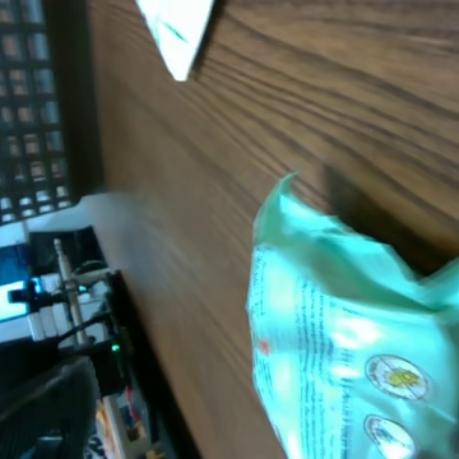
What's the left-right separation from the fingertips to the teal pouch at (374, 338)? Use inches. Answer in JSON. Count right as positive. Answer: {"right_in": 0.7}
